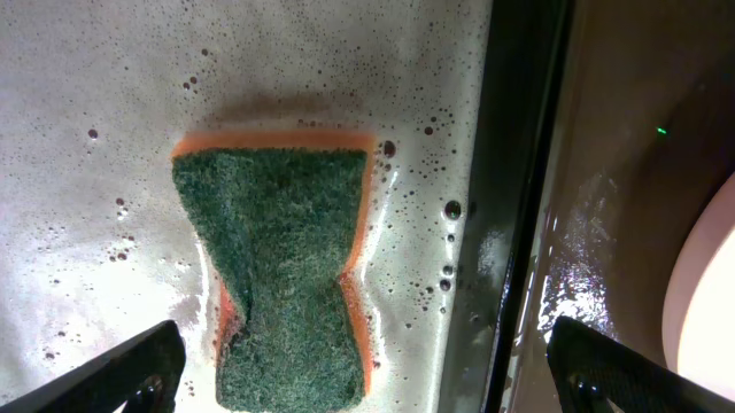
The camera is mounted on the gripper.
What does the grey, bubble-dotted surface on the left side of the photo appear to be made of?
Metal, possibly stainless steel
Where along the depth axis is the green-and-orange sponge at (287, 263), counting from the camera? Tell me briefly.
Close to 0.102 meters.
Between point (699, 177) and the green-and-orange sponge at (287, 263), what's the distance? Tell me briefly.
About 0.129 meters, straight-line.
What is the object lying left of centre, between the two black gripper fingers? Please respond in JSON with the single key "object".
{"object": "sponge"}
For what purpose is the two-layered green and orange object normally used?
It is normally used for scrubbing and cleaning dishes or surfaces.
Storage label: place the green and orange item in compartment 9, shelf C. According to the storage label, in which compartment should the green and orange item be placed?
Compartment 9
